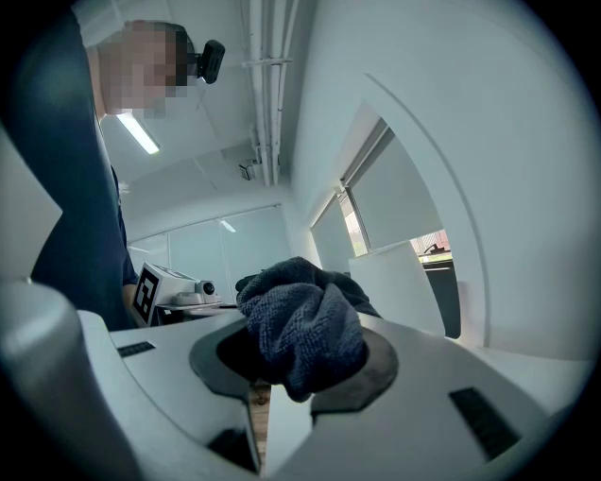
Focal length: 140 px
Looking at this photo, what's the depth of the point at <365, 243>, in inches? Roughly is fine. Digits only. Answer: 46
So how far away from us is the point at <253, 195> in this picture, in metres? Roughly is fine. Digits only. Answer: 2.58
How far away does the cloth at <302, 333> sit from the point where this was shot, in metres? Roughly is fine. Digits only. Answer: 0.06
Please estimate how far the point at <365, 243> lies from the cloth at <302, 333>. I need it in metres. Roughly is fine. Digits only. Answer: 1.25
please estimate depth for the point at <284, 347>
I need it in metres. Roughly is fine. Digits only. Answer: 0.06
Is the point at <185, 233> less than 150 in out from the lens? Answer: yes
